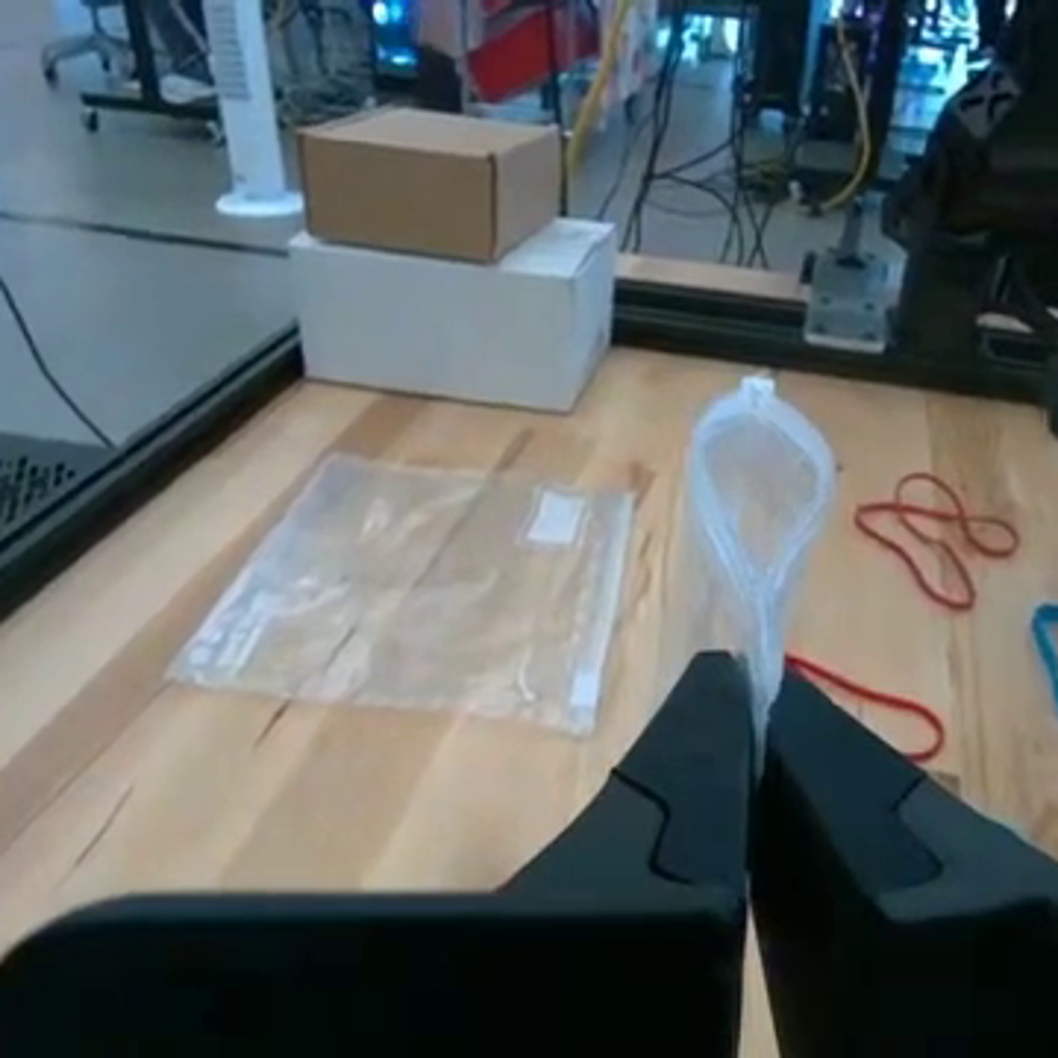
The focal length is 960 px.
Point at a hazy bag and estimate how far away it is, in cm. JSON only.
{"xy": [424, 589], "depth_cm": 39.7}
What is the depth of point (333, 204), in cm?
48.7
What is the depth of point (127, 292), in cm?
264.1
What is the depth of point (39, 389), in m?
2.170
